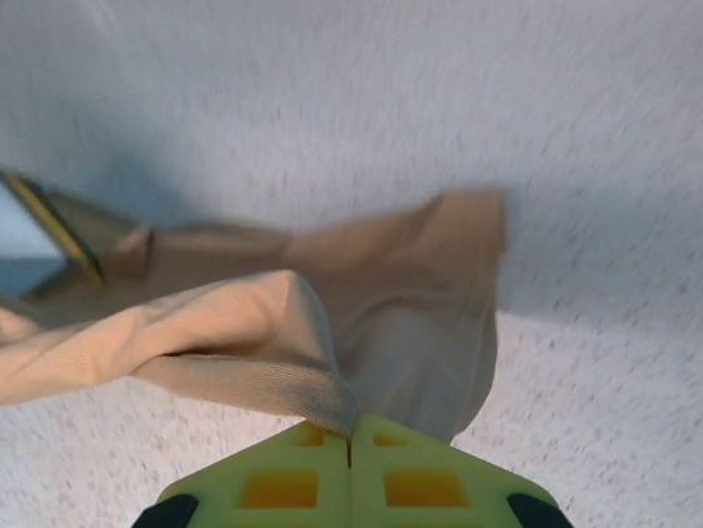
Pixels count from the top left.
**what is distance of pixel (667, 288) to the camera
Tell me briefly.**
Close to 14.3 inches.

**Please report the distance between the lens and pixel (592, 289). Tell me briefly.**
About 14.6 inches from the camera.

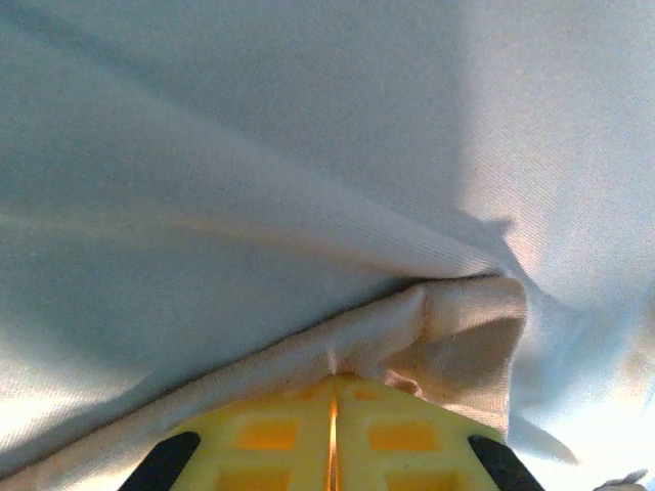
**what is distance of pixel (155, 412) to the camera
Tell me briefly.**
Close to 2.9 inches.

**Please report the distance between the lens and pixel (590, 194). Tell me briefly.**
About 3.5 inches from the camera.

